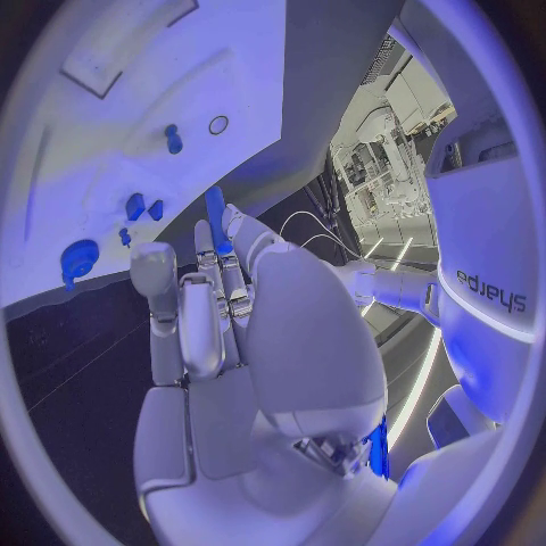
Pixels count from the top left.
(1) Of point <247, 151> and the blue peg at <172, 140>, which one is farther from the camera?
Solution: Point <247, 151> is farther.
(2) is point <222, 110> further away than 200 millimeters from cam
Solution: No
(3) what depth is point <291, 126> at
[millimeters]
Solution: 204 millimeters or so.
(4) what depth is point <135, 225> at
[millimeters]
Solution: It's roughly 175 millimeters from the lens.
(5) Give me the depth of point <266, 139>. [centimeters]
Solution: Roughly 20.6 centimeters.
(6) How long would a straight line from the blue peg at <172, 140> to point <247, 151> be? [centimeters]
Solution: Straight line: 13.8 centimeters.
